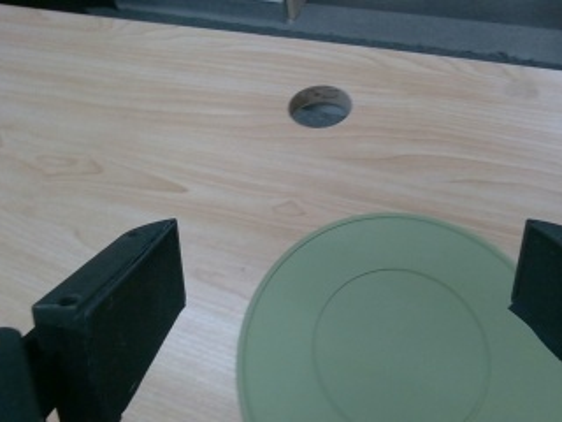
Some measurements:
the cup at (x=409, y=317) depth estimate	Not in view
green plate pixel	(x=404, y=331)
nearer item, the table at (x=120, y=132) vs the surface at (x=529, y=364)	The surface at (x=529, y=364)
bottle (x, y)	No bottle in this image
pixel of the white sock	Not found
